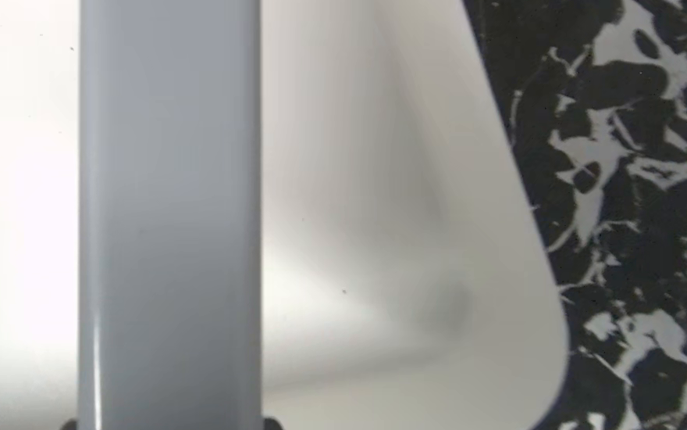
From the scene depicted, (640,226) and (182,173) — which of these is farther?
(640,226)

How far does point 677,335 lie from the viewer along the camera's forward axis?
19.5 centimetres

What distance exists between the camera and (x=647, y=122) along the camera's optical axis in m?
0.195

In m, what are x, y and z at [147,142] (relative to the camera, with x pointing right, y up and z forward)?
(-0.026, 0.009, 0.065)

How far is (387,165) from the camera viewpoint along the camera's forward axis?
18.8cm

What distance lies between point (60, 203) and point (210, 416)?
0.464 feet

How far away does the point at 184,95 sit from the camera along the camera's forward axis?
0.217 ft

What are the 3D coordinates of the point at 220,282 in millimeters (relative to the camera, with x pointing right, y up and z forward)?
(-16, -8, 69)

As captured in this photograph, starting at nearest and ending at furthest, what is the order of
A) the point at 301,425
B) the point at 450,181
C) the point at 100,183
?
the point at 100,183 → the point at 301,425 → the point at 450,181

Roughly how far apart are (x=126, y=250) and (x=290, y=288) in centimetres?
12.1

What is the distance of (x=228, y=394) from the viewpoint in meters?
0.070

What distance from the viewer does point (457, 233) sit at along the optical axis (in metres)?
0.188

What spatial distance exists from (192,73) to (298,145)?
0.390 feet

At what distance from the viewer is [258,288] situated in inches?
2.82

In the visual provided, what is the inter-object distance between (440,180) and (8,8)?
0.567ft

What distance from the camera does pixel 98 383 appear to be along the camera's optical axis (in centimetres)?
6.5

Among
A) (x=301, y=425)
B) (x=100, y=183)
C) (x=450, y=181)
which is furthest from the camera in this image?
(x=450, y=181)

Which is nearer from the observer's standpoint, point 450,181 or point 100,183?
point 100,183

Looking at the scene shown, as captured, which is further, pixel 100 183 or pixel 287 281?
pixel 287 281

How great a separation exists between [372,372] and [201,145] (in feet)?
0.440

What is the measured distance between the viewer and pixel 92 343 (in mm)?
65

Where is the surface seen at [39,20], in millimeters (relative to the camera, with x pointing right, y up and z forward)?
(-117, 70, 177)

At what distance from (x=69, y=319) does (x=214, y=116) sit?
0.147 meters
